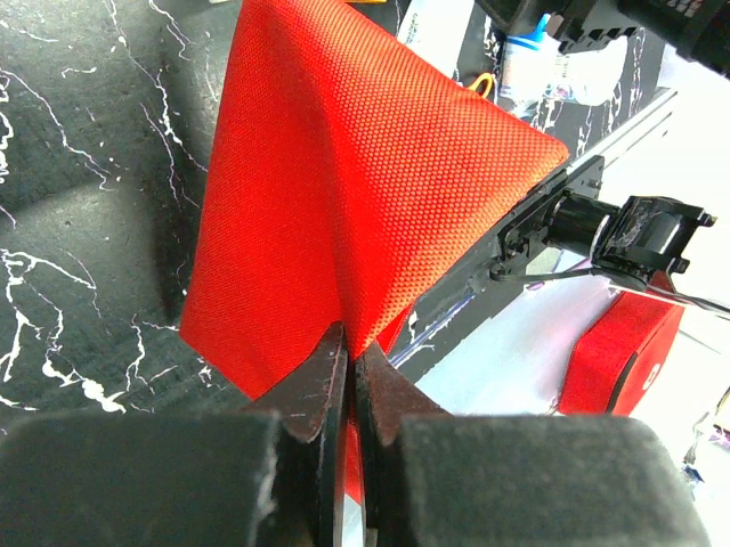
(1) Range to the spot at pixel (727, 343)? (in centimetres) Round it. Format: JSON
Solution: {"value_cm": 241}
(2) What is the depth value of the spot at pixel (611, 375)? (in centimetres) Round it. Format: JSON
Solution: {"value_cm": 74}
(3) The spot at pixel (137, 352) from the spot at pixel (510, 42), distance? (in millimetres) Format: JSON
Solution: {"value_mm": 334}
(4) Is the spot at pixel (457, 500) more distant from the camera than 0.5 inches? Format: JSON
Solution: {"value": true}
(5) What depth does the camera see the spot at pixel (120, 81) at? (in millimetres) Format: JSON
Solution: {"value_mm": 192}
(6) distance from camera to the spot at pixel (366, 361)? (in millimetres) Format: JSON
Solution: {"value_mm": 107}
